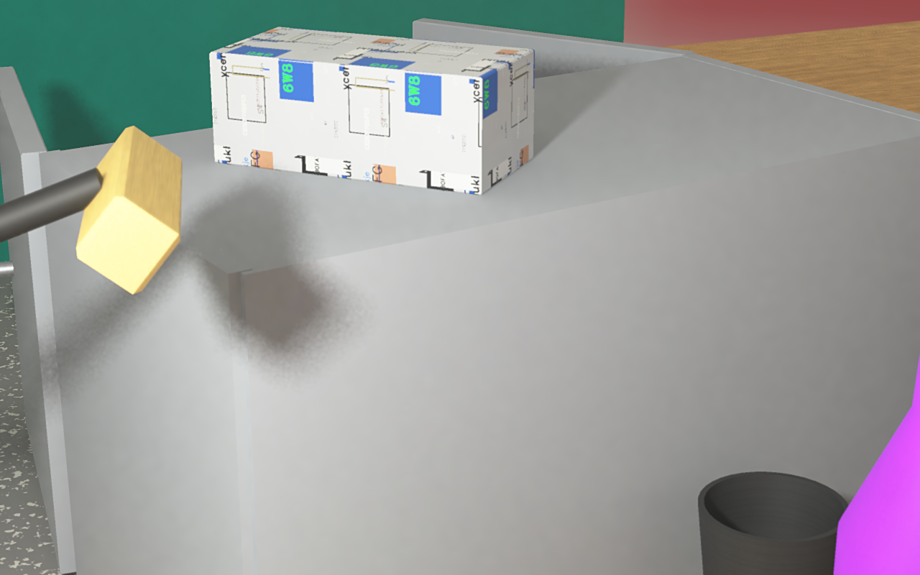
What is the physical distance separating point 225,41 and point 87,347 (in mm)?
660

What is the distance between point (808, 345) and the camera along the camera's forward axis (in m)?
0.89

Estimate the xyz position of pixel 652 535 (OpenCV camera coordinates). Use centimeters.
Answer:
(10.1, 13.0, 86.1)

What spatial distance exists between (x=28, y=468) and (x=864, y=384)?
533 millimetres

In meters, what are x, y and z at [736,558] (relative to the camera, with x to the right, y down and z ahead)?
(0.133, 0.131, 0.796)

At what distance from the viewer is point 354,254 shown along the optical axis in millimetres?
706

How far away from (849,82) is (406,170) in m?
4.99

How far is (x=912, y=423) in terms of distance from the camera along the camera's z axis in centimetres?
58.5

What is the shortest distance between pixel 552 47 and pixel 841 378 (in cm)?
34.3

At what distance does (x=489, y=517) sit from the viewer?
0.79 metres

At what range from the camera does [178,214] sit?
545 mm

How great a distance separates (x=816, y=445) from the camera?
0.91 metres

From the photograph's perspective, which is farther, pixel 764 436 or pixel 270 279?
pixel 764 436

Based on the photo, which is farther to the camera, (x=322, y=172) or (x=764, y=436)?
(x=764, y=436)

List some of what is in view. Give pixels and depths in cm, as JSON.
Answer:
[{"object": "box", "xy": [374, 108], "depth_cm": 79.0}]

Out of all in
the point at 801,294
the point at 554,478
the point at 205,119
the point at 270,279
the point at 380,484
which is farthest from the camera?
the point at 205,119

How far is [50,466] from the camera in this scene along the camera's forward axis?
2.997 ft

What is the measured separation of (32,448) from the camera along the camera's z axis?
1.08 meters
